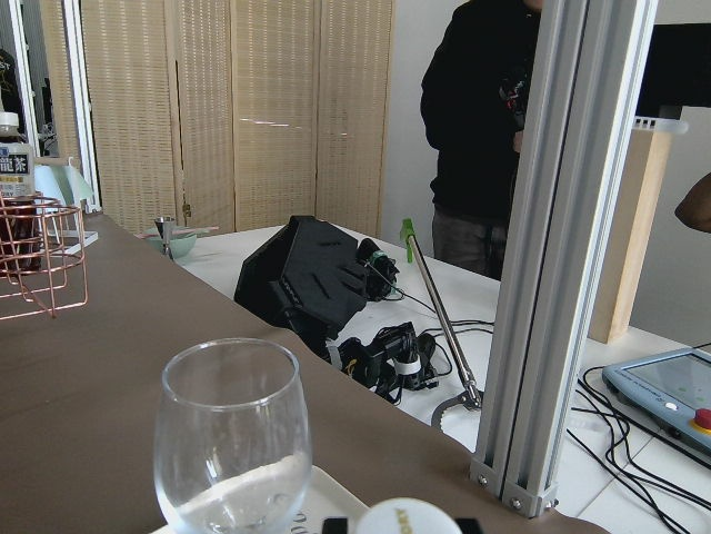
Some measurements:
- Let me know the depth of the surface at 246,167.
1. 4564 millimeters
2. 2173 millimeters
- 2
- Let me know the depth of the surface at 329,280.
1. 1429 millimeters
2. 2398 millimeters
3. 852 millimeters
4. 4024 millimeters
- 3
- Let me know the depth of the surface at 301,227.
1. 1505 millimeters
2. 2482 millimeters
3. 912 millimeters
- 3
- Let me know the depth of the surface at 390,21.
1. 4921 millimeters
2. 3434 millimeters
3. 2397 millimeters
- 3
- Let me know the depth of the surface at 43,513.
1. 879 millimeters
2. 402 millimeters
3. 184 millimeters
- 2
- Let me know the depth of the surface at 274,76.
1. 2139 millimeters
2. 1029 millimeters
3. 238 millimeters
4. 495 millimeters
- 1
